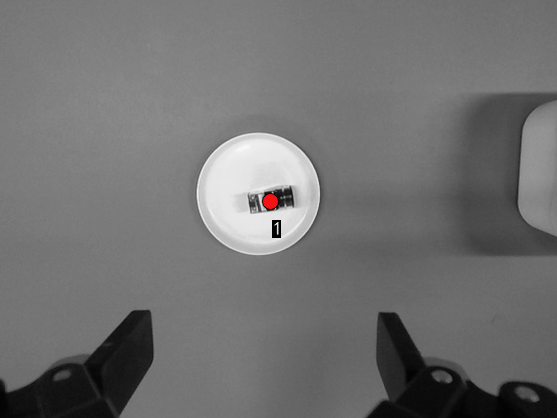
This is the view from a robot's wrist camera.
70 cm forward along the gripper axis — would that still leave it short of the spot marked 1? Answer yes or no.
No.
